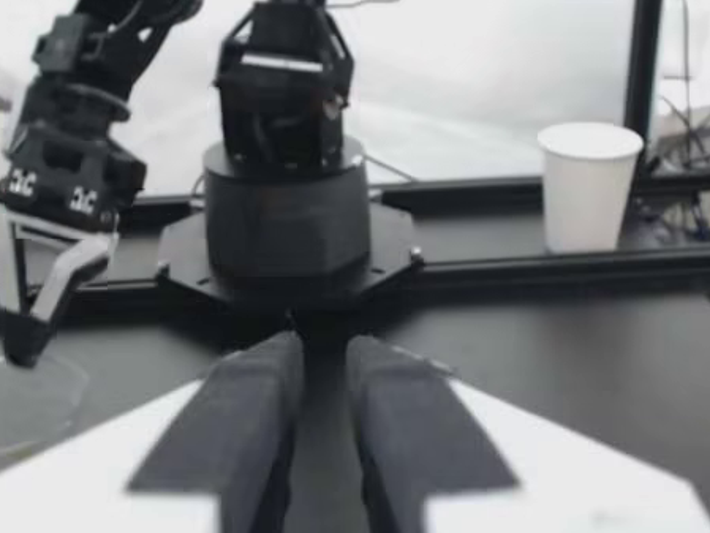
**Compared to 4 cm, is the cup seen at (589, 196) wider? (yes/no)**
Yes

**What is the depth value of the cup seen at (589, 196)? Roughly is fine. Tell me briefly.**
73 cm, roughly.

